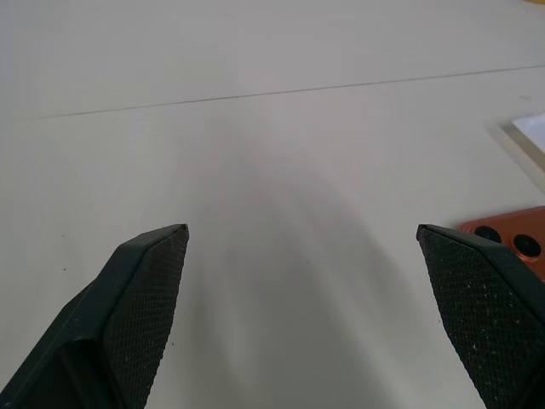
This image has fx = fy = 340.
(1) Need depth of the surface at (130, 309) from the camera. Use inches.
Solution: ~2.5 in
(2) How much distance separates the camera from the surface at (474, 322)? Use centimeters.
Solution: ~7.4 cm
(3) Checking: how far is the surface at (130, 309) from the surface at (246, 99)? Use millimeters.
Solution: ~219 mm
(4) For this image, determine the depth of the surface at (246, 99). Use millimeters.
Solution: ~257 mm
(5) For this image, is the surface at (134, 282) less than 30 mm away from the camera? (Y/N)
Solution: N
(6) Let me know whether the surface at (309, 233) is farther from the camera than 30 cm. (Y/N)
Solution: N
